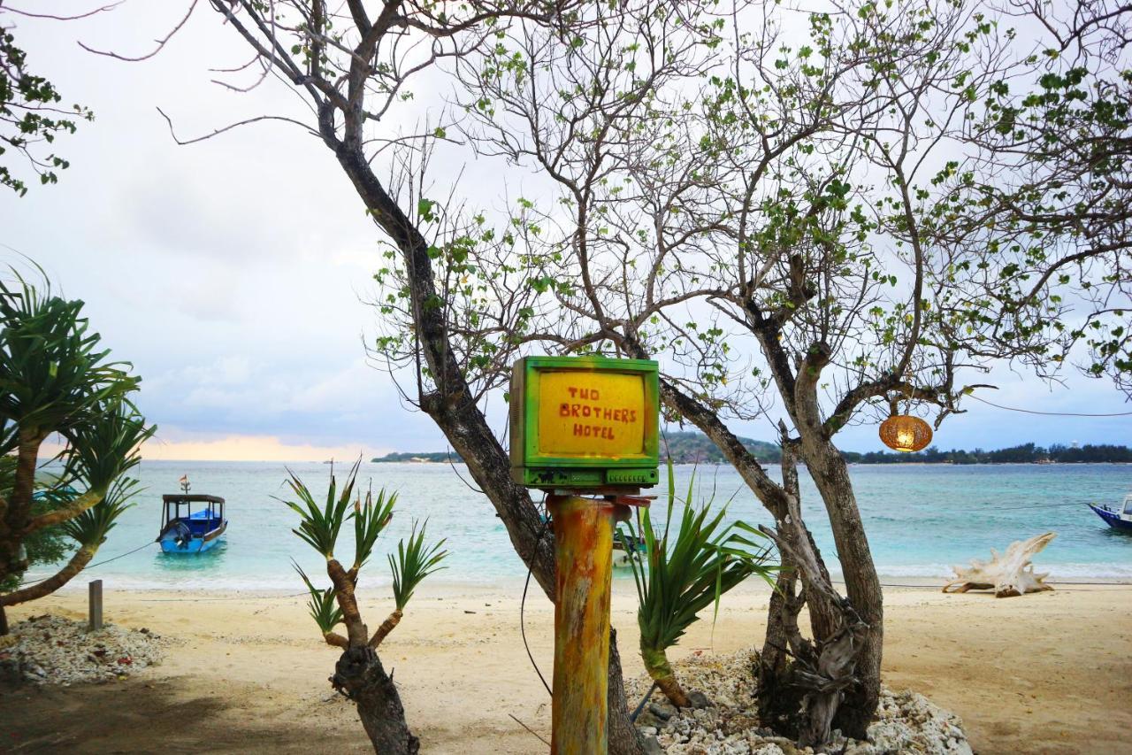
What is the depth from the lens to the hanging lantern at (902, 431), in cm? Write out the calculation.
Edges: (878, 433), (933, 433)
Physical size across the view ~ 37.5 cm
Apparent size = 933 - 878 = 55 px
Focal length ~ 800 px
Distance = focal length * physical size / apparent size = 800 * 37.5 / 55 = 545.5 cm
